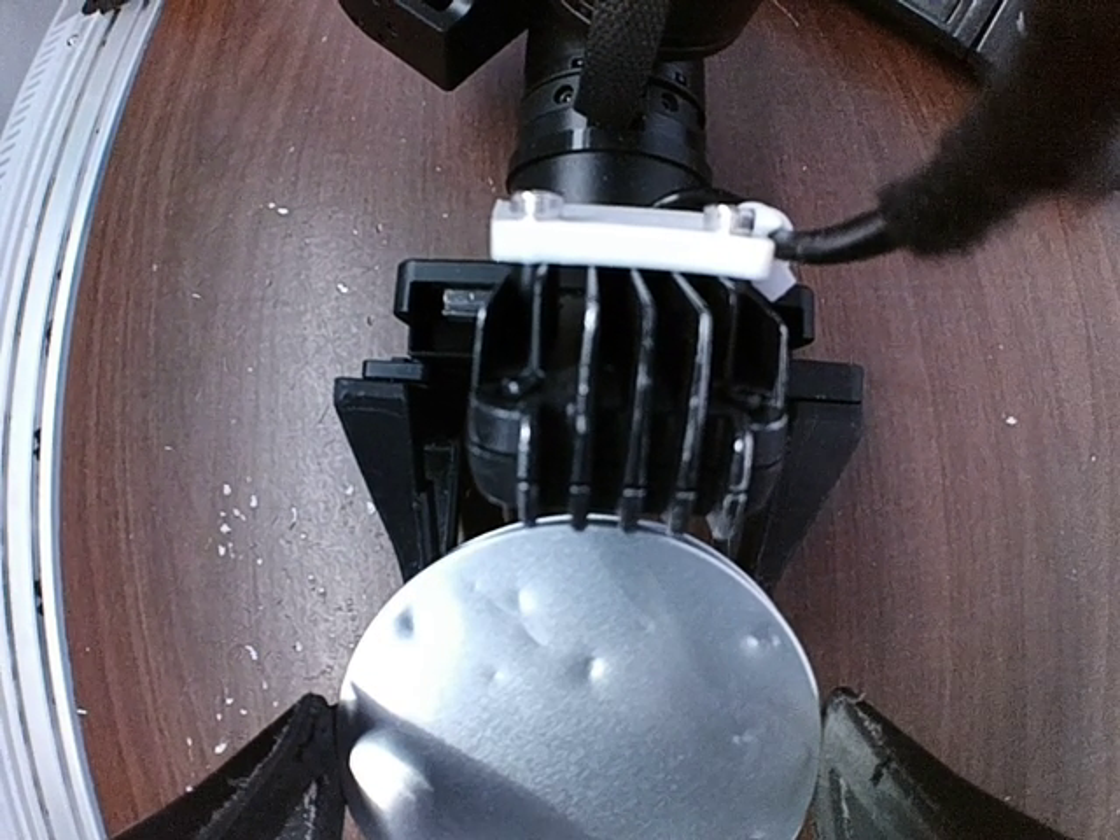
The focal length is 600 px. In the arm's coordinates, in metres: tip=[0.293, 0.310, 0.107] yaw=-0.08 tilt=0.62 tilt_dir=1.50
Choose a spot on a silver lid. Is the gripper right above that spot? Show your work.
Silver lid: pixel (566, 683)
Where the gripper would land: (578, 733)
Offset right in the picture ≈ -0.002 m
Offset up in the picture ≈ 0.011 m
Picture right, in the arm's axes = (cos(yaw), sin(yaw)) = (cos(-0.08), sin(-0.08)) = (0.997, -0.080)
Picture up, in the arm's axes = (-sin(yaw), cos(yaw)) = (0.080, 0.997)
Move = offset right × picture right + offset up × picture up = -0.002 × (0.997, -0.080) + 0.011 × (0.080, 0.997) = (-0.001, 0.011) m
Target = tip + move = (0.293, 0.310) + (-0.001, 0.011) = (0.292, 0.321) m
Length of the move = √((-0.001)² + 0.011²) = 0.011 m
Lined up (within 0.02 m)? 0.011 < 0.02, so yes
